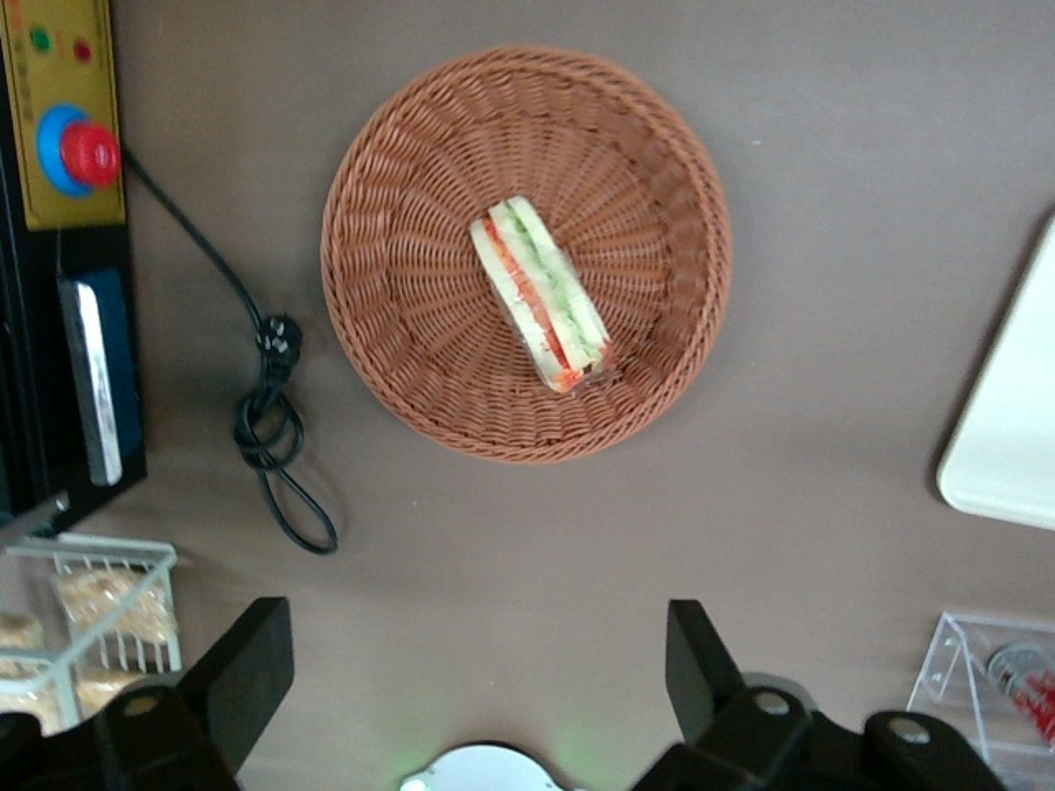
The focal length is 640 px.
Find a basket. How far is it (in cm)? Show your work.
Pixel: (421, 248)
Edge pixels: (526, 46), (526, 462)
Apparent span = 462 - 46 = 416 px
Actual span ≈ 29.0 cm
Distance from the camera = focal length · actual span / apparent span = 640 · 29.0 / 416 = 44.6 cm
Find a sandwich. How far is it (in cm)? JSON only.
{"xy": [543, 292], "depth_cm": 42.2}
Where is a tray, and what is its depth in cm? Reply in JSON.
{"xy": [1009, 421], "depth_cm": 51.6}
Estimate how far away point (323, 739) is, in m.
0.683
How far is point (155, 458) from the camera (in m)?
0.580
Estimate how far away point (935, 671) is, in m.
0.605
